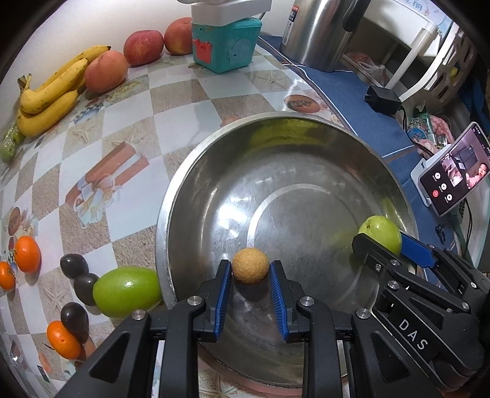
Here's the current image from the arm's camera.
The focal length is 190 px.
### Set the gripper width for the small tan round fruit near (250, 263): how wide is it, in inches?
1.0 in

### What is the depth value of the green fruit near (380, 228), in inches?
4.9 in

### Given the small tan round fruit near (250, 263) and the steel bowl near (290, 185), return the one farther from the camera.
The steel bowl

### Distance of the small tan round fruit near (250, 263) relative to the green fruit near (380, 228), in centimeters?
10.6 cm

